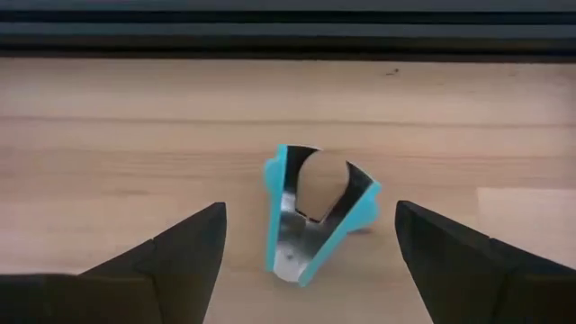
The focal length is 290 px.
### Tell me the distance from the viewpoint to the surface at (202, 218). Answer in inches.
3.5 inches

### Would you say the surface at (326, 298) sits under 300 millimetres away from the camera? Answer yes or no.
Yes

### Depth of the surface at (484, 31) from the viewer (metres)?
0.139 metres

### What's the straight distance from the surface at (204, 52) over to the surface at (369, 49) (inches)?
3.3 inches

